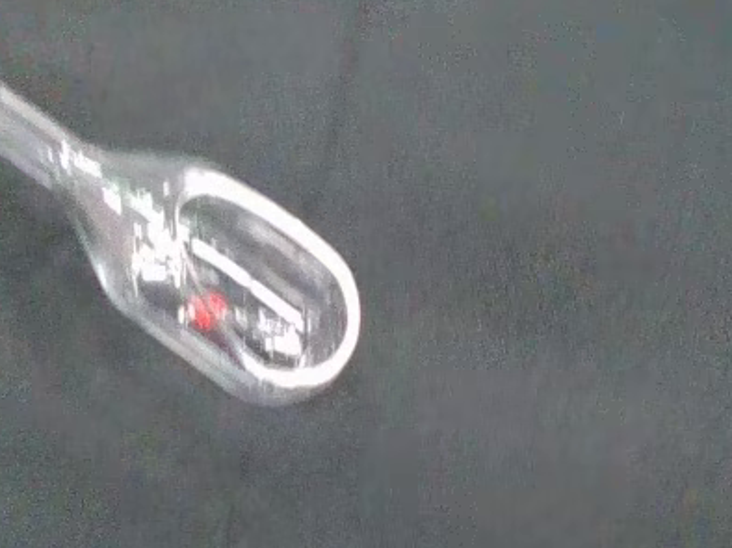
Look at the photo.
Give me the depth of the spot at pixel (257, 318). 0.238m
Estimate the camera's range to the spot at pixel (62, 400). 0.230m
How much distance separates the camera from the spot at pixel (248, 478)? 0.231m
